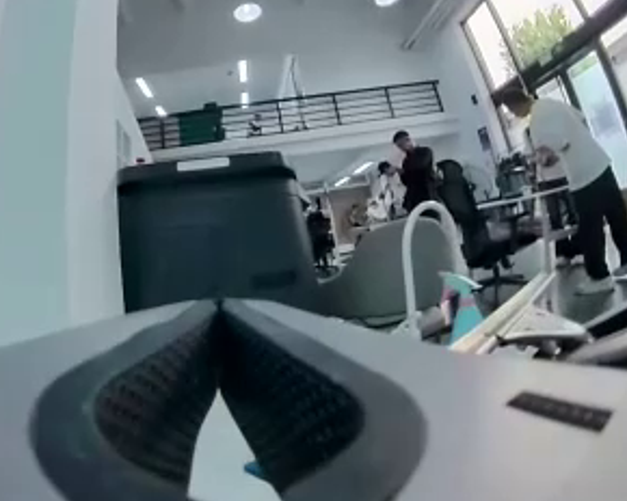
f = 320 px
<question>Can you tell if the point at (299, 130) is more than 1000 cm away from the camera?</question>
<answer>no</answer>
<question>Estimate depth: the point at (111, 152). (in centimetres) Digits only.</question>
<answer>62.1</answer>
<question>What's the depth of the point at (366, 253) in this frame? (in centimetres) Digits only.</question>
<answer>97.4</answer>
